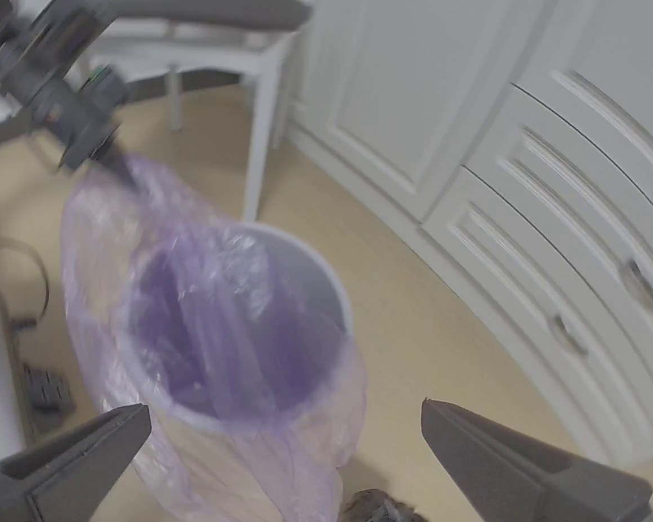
how far is point (59, 122) from point (235, 96) in real life
Report lengths in cm.
Approx. 104.0 centimetres
Does point (367, 83) lie beyond 30 centimetres of the camera?
Yep
Is point (235, 96) nearer to the point the photo was taken from than point (470, 144)?
Nope
